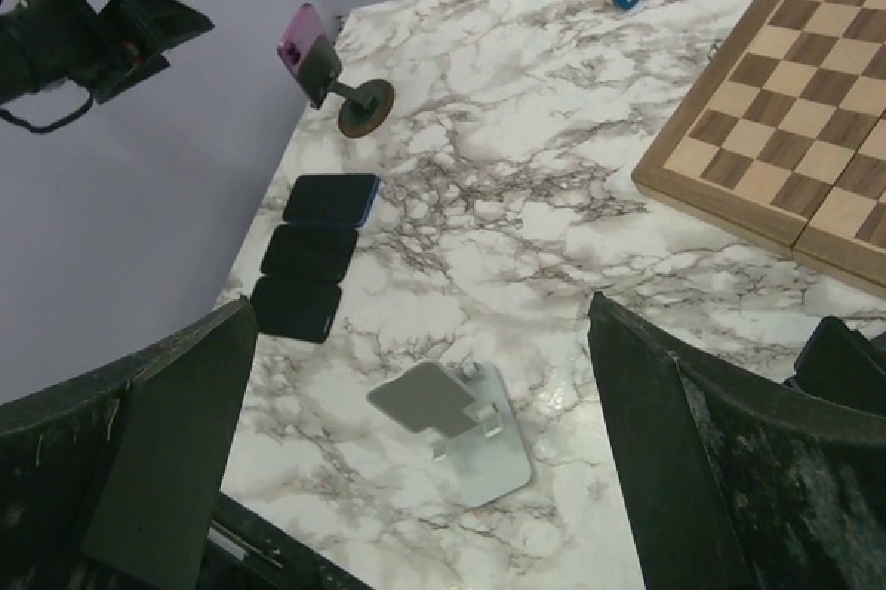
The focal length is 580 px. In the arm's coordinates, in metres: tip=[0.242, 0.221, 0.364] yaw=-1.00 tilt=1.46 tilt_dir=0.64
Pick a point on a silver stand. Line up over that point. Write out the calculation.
Silver stand: at (448, 420)
Going straight down, the gripper lands at: (697, 494)
Offset right in the picture: about -0.163 m
Offset up in the picture: about 0.061 m
Picture right, in the arm's axes = (cos(yaw), sin(yaw)) = (cos(-1.00), sin(-1.00)) = (0.540, -0.841)
Picture up, in the arm's axes = (-sin(yaw), cos(yaw)) = (0.841, 0.540)
Move = offset right * picture right + offset up * picture up = -0.163 * (0.540, -0.841) + 0.061 * (0.841, 0.540) = (-0.037, 0.170) m
Goal = tip + move = (0.242, 0.221) + (-0.037, 0.170) = (0.205, 0.391) m
Length of the move = sqrt((-0.037)^2 + 0.170^2) = 0.174 m
Lined up before moving (within 0.02 m)? 0.174 >= 0.02, so no
